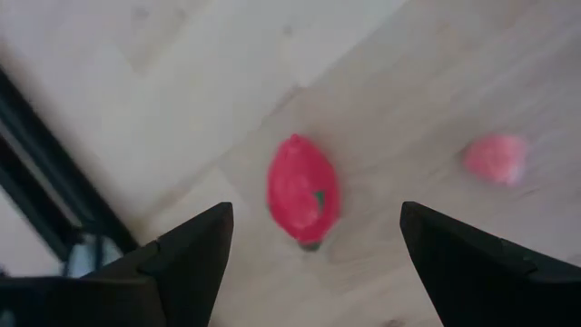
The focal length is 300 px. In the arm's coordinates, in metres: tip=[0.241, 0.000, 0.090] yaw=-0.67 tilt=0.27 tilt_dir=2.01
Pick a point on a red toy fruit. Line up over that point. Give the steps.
Red toy fruit: pixel (302, 191)
Going straight down, the gripper lands at: (342, 161)
Error right in the image: about -0.021 m
Error up in the image: about -0.013 m
Image right, in the arm's axes = (cos(yaw), sin(yaw)) = (cos(-0.67), sin(-0.67)) = (0.784, -0.621)
Image up, in the arm's axes = (-sin(yaw), cos(yaw)) = (0.621, 0.784)
Move = error right * image right + error up * image up = -0.021 * (0.784, -0.621) + (-0.013) * (0.621, 0.784) = (-0.025, 0.003) m
Target = tip + move = (0.241, 0.000) + (-0.025, 0.003) = (0.216, 0.003) m
Length of the move = sqrt((-0.025)^2 + 0.003^2) = 0.025 m
Lined up before the move (within 0.02 m)? 0.025 >= 0.02, so no
